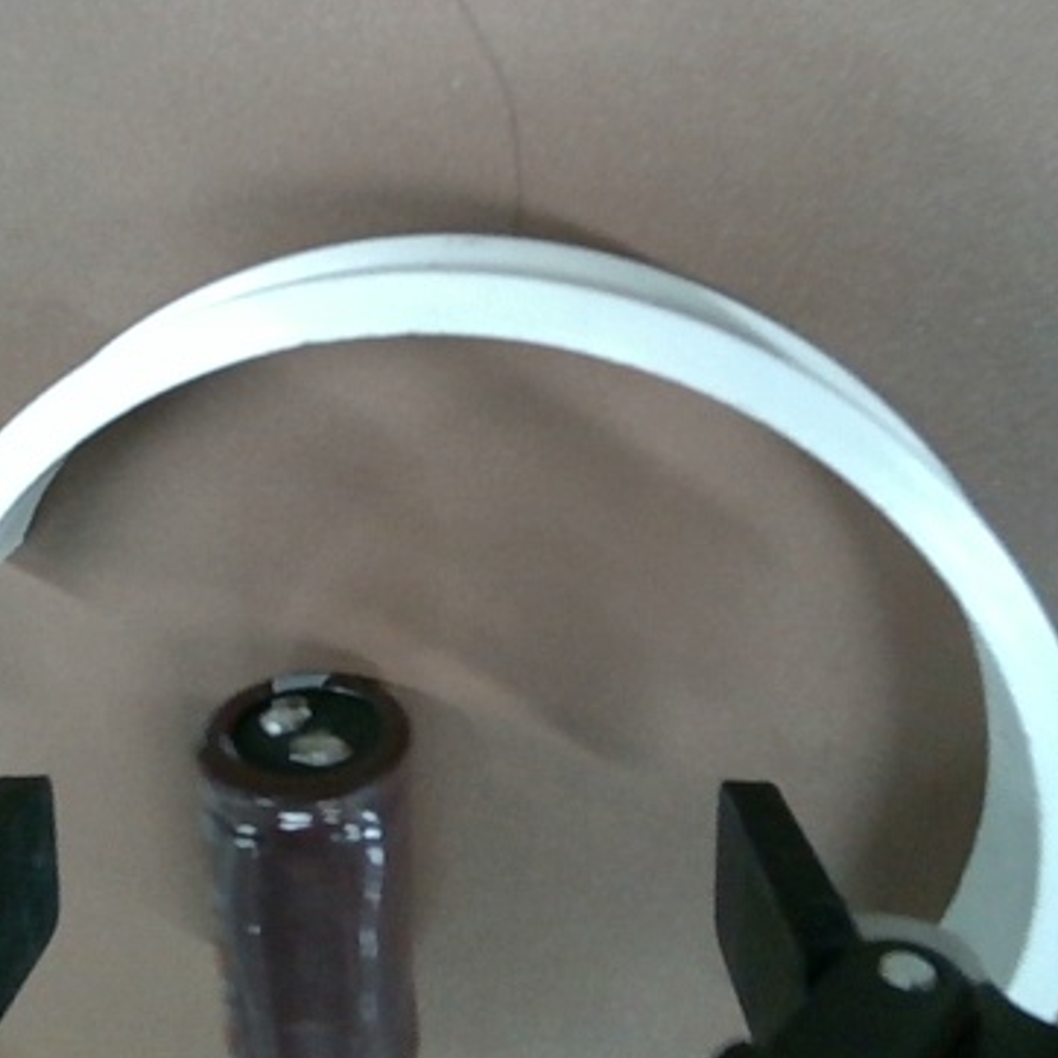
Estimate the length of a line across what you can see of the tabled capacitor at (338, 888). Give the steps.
True span ≈ 2.6 cm
Opposite edges: (214, 891), (407, 887)
Span in the image = √((407 − 214)² + (891 − 887)²) = 193 px
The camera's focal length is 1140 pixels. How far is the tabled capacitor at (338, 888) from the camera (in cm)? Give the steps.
Depth = focal length × true span / span in the image = 1140 × 2.6 / 193 = 15.4 cm
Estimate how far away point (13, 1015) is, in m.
0.205
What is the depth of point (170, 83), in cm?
14.2
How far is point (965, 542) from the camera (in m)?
0.125
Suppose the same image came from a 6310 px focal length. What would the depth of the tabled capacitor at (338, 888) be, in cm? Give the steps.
Depth = focal length × true span / span in the image = 6310 × 2.6 / 193 = 85.0 cm
